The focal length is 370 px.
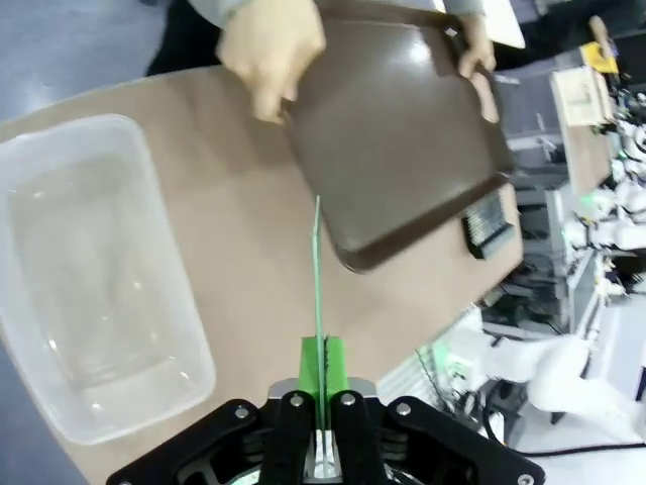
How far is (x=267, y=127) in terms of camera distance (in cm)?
53.0

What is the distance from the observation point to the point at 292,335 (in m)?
0.565

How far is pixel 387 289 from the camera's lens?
2.227 ft

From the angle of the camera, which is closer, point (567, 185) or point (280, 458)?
point (280, 458)

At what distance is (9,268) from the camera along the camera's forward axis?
314mm

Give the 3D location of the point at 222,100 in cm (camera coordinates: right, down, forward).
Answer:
(-14.7, -21.2, 48.5)

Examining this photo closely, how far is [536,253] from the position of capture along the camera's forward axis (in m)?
1.756

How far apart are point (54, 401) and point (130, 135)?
1.002ft

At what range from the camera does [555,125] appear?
9.821ft

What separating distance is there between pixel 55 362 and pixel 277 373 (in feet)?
1.098

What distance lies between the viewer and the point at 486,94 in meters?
0.514

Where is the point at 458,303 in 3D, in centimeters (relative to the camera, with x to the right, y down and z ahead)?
(32.1, 13.5, 82.0)

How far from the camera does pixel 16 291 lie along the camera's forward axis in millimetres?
323

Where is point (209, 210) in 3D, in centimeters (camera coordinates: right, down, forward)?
(-15.7, -5.0, 48.3)

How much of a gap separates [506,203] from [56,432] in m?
1.123

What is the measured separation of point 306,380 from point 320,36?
0.269 m

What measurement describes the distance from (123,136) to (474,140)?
1.562 ft

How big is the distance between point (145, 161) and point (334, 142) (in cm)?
20.3

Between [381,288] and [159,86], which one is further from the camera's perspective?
[381,288]

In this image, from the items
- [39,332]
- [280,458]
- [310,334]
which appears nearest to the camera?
[280,458]

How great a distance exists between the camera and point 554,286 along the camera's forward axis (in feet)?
5.657

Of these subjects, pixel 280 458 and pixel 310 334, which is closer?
pixel 280 458

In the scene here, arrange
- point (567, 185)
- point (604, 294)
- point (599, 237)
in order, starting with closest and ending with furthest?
1. point (599, 237)
2. point (567, 185)
3. point (604, 294)
